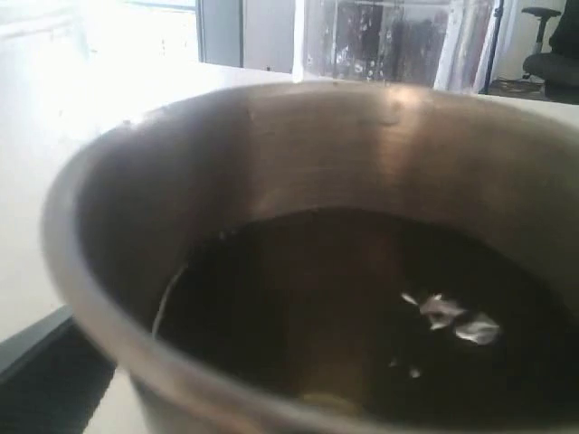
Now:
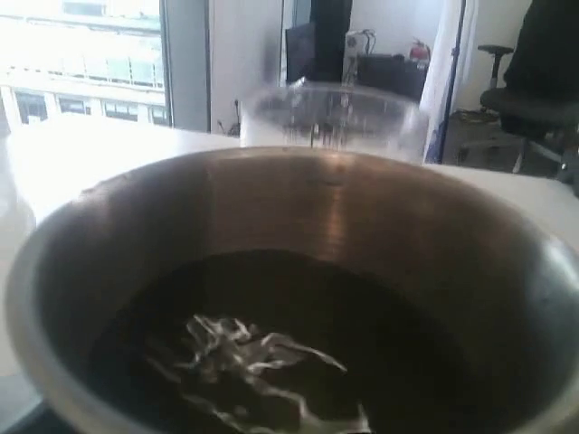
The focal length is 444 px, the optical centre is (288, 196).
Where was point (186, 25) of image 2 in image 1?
out of view
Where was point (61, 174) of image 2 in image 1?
[102, 97]
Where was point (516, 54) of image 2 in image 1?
[563, 18]
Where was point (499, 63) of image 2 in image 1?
[545, 27]
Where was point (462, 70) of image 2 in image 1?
[504, 35]
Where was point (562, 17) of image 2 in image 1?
out of view
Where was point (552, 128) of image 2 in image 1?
out of view
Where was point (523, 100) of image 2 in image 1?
[569, 66]
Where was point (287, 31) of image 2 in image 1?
out of view
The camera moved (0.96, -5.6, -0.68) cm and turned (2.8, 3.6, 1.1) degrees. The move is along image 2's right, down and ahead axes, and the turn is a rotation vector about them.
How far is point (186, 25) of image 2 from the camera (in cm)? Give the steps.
In image 1: out of view, so can't triangulate
Depth ≈ 211.5 cm
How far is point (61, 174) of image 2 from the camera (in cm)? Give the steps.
In image 1: (102, 97)
Lens distortion: small
With the camera's turn undone = (102, 97) rotated by (-2.8, -3.6, -1.1) degrees = (69, 121)
Disparity in y = 121 − 174 = -53 px
Pixels from centre = 121 − 196 = -75 px
Depth = (focal length × move down − pixels from centre × move ahead) / disparity = (444 × (-5.6) − (-75) × (-0.68)) / (-53) = (-2486.4 − 51) / (-53) = -2537.4 / (-53) = 47.9 cm
